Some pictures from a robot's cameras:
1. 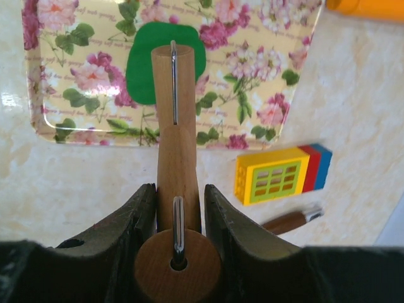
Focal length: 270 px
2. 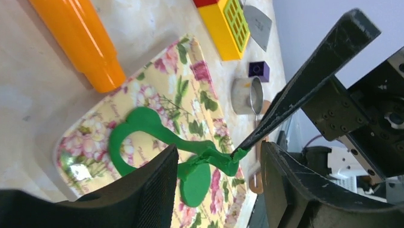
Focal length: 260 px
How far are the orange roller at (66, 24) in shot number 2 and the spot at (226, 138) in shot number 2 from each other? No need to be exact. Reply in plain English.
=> approx 0.27m
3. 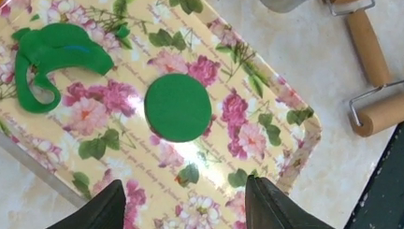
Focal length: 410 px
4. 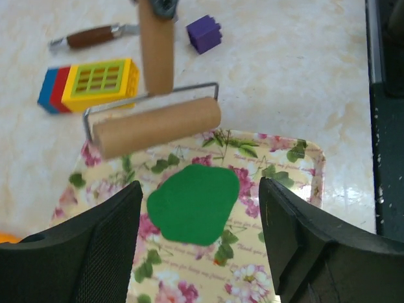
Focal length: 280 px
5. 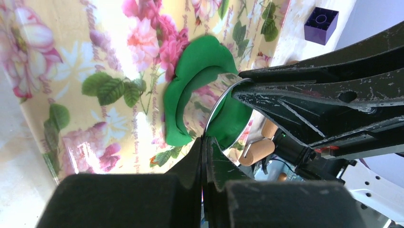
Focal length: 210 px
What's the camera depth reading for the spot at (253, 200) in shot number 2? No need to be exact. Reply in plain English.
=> Looks like 0.53m.
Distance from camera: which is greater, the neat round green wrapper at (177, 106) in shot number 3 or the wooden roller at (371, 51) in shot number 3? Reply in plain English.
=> The wooden roller.
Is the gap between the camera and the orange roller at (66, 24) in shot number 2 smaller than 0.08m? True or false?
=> False.
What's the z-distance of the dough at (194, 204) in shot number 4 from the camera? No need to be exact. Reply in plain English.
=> Depth: 0.32m.
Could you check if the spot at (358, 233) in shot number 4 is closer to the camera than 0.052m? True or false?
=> False.
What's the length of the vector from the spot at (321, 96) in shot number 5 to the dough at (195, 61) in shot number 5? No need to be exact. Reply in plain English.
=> roughly 0.09m
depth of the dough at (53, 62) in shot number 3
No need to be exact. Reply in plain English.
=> Maybe 0.32m.
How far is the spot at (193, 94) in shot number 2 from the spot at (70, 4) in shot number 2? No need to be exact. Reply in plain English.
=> I get 0.18m.
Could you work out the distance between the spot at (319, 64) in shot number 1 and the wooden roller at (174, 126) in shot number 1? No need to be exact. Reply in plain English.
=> It comes to 0.26m.
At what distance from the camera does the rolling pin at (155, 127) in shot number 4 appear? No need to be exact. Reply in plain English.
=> The camera is 0.22m from the rolling pin at (155, 127) in shot number 4.
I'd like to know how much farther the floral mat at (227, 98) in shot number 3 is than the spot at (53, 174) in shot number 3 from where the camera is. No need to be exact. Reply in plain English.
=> My estimate is 0.09m.
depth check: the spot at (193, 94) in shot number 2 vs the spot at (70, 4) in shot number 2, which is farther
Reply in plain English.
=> The spot at (193, 94) in shot number 2 is the more distant one.
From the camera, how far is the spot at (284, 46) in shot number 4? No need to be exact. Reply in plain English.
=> That's 0.40m.
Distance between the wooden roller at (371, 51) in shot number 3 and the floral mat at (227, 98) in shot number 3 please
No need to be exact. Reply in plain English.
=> I get 0.19m.
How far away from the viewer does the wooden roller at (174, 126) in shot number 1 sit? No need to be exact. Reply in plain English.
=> I'd estimate 0.19m.
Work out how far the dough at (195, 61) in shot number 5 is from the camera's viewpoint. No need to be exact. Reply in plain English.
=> It's roughly 0.15m from the lens.
